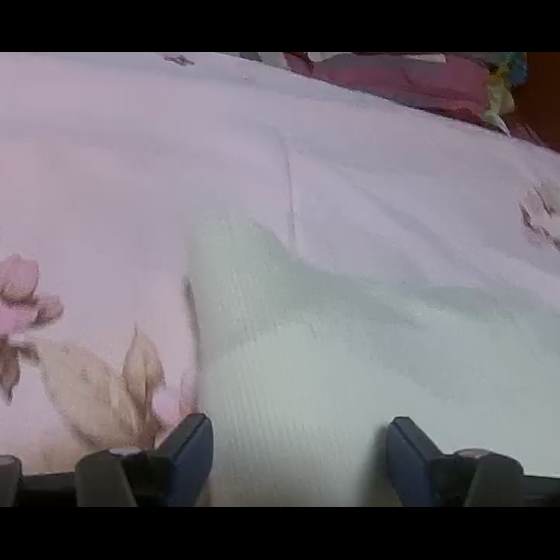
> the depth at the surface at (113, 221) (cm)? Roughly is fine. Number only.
25
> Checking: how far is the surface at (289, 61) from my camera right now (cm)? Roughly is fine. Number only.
117
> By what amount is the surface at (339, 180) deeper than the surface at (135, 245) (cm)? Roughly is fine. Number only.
10
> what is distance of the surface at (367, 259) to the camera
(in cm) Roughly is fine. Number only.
30
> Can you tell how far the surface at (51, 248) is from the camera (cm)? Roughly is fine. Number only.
23
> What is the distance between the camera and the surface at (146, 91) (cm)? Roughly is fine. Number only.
34
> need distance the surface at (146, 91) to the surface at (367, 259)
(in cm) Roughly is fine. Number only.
17
